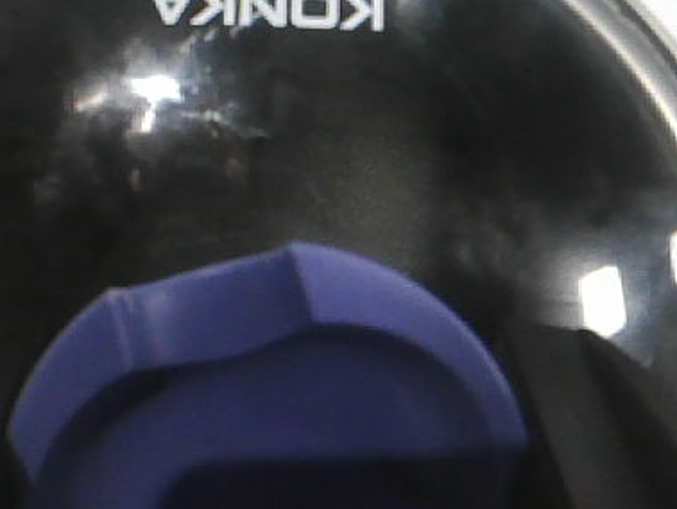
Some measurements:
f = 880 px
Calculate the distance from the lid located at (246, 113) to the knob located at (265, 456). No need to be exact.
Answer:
0.06 m
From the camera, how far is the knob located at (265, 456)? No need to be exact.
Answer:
0.09 m
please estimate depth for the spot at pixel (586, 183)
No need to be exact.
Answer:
0.14 m
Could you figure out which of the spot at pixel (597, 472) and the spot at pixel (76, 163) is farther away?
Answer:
the spot at pixel (76, 163)
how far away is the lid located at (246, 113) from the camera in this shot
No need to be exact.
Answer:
0.13 m
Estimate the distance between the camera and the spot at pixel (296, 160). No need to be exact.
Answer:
0.13 m
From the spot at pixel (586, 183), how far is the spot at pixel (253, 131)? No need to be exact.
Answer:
0.05 m
